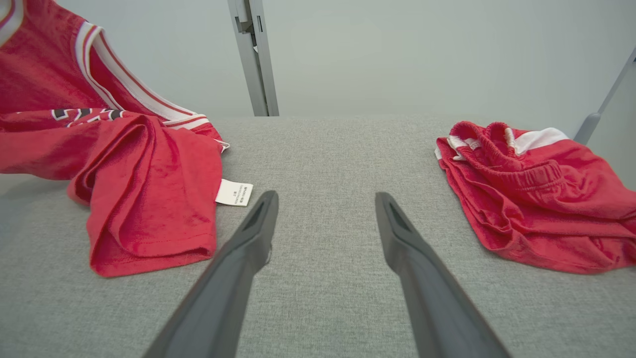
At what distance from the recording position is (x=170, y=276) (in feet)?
0.61

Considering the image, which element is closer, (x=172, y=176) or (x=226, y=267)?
(x=226, y=267)

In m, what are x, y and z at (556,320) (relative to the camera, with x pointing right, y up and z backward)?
(0.155, -0.092, -0.150)

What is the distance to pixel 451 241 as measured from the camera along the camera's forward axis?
0.651 feet

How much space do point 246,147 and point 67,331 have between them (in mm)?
238

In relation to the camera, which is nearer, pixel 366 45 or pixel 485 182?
pixel 485 182

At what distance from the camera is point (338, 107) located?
72.0 centimetres

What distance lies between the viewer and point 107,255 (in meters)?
0.19

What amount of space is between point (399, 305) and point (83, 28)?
398mm

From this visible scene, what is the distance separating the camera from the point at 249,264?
77 mm

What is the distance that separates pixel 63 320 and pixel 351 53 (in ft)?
2.25

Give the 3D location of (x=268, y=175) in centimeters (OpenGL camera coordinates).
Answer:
(-5.4, 0.3, -27.4)

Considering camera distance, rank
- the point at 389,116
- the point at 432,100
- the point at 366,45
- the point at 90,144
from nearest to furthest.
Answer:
the point at 90,144
the point at 389,116
the point at 366,45
the point at 432,100

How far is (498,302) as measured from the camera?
0.529ft

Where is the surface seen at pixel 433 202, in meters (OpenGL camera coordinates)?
(0.111, -0.023, -0.233)

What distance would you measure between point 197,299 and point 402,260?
0.06 meters

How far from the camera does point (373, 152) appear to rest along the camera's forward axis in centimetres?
30.5

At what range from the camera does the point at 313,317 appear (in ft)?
0.53

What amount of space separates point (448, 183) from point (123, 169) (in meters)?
0.32

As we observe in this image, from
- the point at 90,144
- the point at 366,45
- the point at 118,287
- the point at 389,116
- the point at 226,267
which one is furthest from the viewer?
the point at 366,45

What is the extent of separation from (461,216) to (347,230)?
0.343 feet

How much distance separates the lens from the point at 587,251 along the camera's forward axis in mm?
171

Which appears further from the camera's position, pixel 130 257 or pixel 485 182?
pixel 485 182
